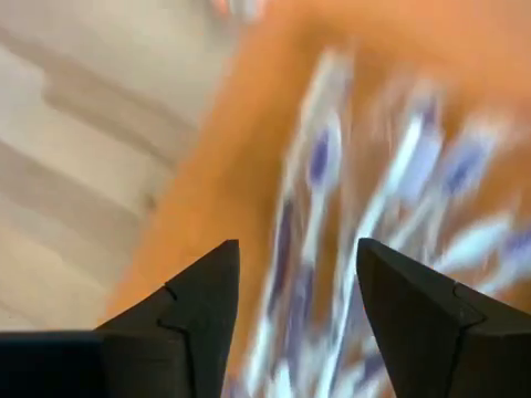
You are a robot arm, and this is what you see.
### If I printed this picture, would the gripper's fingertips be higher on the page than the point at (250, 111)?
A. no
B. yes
A

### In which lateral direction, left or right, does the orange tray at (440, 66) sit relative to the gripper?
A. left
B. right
B

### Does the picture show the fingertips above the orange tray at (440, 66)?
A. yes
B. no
B

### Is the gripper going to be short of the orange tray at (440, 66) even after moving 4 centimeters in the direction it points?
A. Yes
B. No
A

